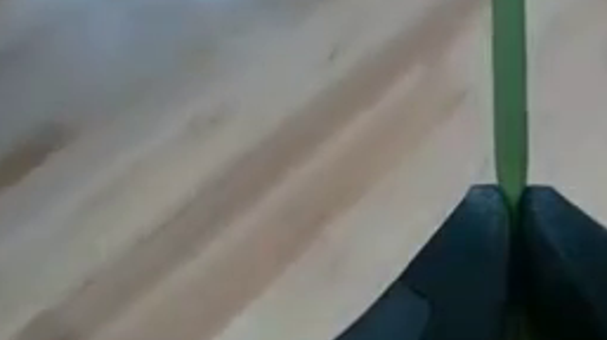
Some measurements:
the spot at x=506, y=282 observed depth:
0.077 metres.
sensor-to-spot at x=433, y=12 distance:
0.539 metres.
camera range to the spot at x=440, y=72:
0.495 metres.
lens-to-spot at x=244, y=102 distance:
0.506 metres.
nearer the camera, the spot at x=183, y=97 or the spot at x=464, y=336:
The spot at x=464, y=336.
